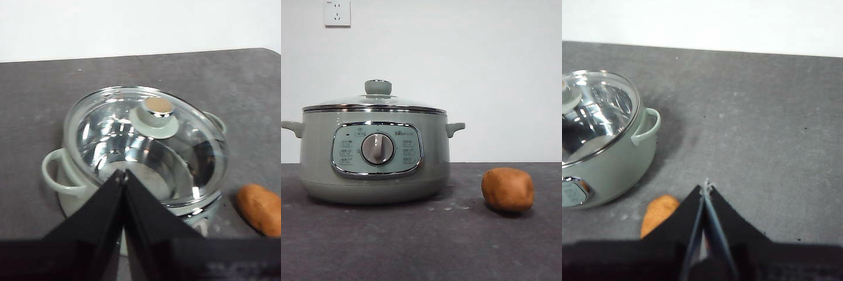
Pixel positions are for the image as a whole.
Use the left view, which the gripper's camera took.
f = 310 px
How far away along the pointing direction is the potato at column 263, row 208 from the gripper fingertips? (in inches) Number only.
11.8

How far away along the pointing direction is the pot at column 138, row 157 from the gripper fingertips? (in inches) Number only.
15.3

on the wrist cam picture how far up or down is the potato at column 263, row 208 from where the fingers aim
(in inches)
9.4 down

